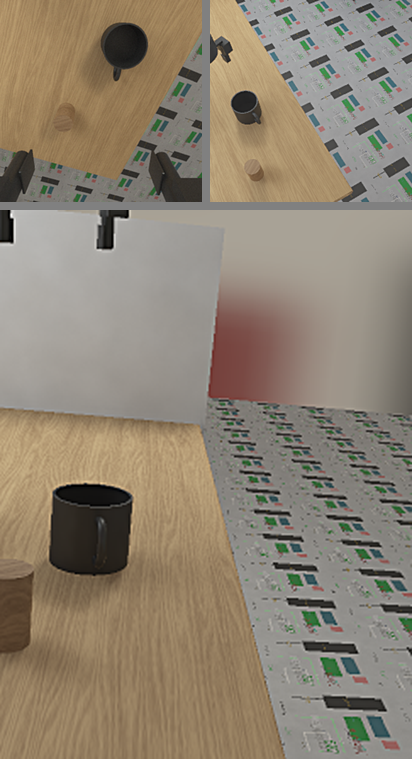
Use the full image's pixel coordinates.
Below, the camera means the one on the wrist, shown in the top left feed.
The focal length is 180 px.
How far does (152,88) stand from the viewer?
1.641 feet

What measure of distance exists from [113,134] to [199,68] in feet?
2.797

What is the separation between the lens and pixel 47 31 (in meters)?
0.427

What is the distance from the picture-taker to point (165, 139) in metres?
1.323

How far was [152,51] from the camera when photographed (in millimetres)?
462

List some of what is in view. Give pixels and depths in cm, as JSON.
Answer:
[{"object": "cylinder", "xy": [64, 117], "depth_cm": 43.8}, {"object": "mug", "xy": [123, 46], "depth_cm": 44.8}]

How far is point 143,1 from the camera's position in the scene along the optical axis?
41.6 cm

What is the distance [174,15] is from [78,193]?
146.3cm

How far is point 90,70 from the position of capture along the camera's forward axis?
1.545 feet

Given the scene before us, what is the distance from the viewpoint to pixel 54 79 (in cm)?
47.4

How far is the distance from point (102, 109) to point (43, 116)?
0.548 ft

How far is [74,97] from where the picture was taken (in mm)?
497

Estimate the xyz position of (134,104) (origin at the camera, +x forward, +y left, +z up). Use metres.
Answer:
(0.515, -0.094, -0.009)

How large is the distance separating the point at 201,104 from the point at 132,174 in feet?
2.358

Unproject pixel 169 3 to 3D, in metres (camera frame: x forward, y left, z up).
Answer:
(0.421, -0.154, 0.220)
